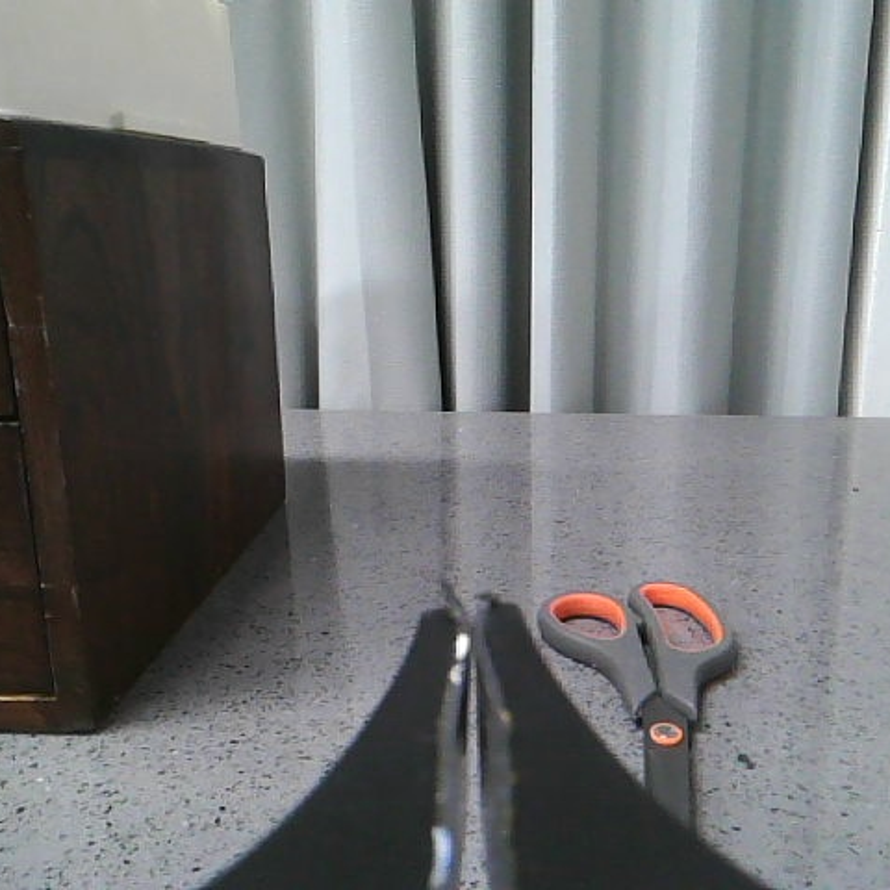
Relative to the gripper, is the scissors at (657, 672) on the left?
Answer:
No.
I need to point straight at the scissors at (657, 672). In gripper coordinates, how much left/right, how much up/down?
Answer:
It's 7.3 centimeters to the right and 13.6 centimeters down.
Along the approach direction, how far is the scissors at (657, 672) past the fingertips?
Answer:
18.8 centimeters or so.
